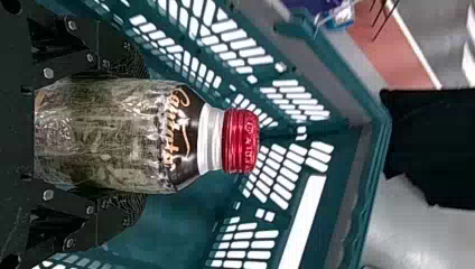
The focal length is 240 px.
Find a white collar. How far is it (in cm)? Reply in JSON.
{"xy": [210, 138], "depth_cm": 14.7}
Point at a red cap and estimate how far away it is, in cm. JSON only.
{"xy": [241, 139], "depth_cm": 14.7}
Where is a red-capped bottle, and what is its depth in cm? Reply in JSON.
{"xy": [112, 135], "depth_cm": 14.0}
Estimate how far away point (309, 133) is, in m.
0.371
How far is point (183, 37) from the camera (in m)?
0.295
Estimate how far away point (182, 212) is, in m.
0.397
